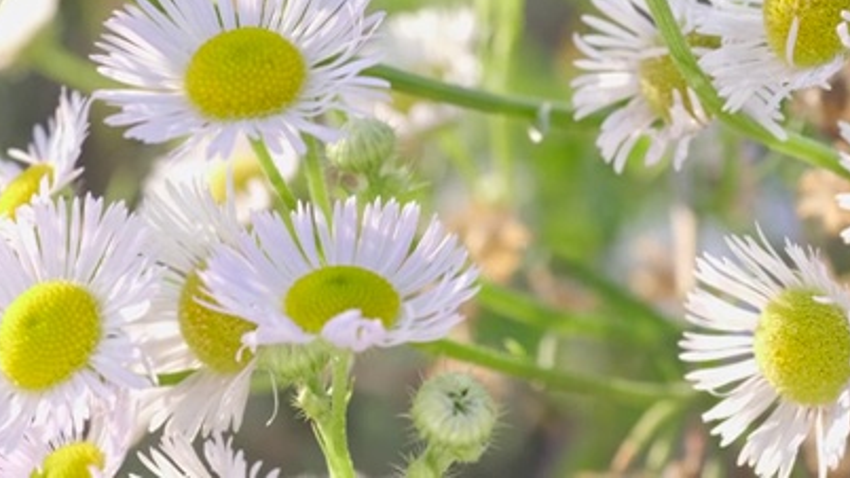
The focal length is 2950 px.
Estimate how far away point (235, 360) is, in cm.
20.1
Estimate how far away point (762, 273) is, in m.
0.204
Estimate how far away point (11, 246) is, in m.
0.203
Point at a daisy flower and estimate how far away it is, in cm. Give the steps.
Location: (242, 53)
Opposite edges: (104, 75), (373, 32)
Span in pixels = √((373 − 104)² + (75 − 32)²) = 272 px
Real span ≈ 1.9 cm
Depth = focal length × real span ÷ span in pixels = 2950 × 1.9 ÷ 272 = 20.6 cm
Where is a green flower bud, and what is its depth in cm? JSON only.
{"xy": [455, 417], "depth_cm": 19.3}
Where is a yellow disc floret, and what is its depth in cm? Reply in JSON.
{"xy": [246, 75], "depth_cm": 20.1}
